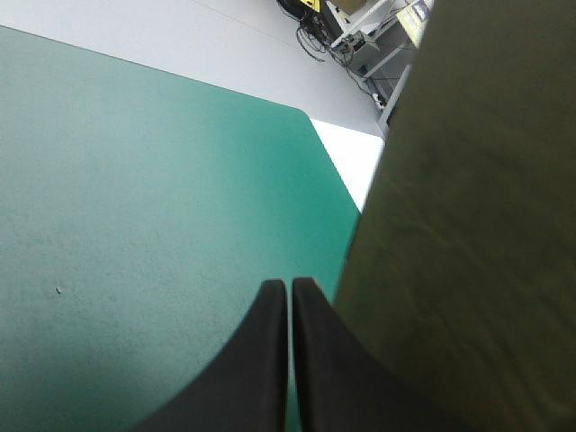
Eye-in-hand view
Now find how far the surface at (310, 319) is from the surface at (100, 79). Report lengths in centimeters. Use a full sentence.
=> The direct distance between the surface at (100, 79) and the surface at (310, 319) works out to 57.1 cm.
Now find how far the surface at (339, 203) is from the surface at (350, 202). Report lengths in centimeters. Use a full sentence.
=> The direct distance between the surface at (350, 202) and the surface at (339, 203) works out to 5.2 cm.
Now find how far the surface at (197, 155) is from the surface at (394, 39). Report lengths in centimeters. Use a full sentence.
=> The direct distance between the surface at (394, 39) and the surface at (197, 155) works out to 421.2 cm.
